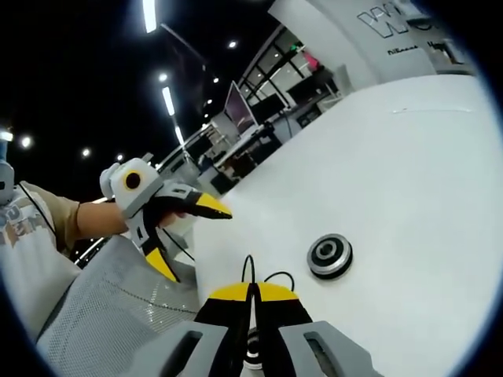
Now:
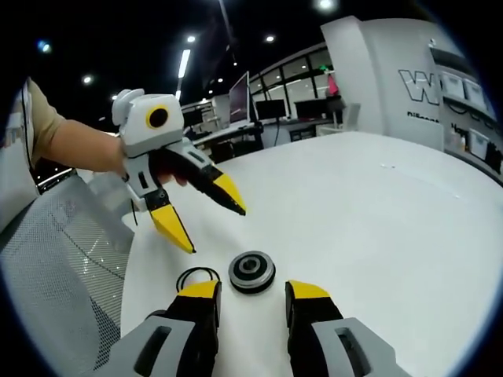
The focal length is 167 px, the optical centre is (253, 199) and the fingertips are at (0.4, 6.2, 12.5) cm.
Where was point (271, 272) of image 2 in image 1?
[348, 251]
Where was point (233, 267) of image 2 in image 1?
[310, 257]
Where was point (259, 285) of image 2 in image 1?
[340, 268]
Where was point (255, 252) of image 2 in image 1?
[329, 235]
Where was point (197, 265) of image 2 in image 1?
[273, 272]
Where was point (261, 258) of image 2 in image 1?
[336, 240]
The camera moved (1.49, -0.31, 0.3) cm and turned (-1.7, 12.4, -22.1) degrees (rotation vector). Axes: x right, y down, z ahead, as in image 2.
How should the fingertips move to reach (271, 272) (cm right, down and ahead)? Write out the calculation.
In image 1: (348, 251)
Lens distortion: too large to triangulate
Depth by eye ≈ 13.3 cm
Right of the camera ≈ 1.6 cm
Down from the camera ≈ 6.3 cm
Offset = (right, down, depth) − fingertips = (1.6, 6.3, 13.3) − (0.4, 6.2, 12.5) = (1.2, 0.1, 0.8) cm
Would the fingertips close on that exact spot? maybe
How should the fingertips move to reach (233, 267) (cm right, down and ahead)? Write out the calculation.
In image 1: (310, 257)
Lens distortion: too large to triangulate
Depth by eye ≈ 14.3 cm
Right of the camera ≈ -1.9 cm
Down from the camera ≈ 6.3 cm
Offset = (right, down, depth) − fingertips = (-1.9, 6.3, 14.3) − (0.4, 6.2, 12.5) = (-2.3, 0.1, 1.8) cm
Would the fingertips close on that exact spot? no
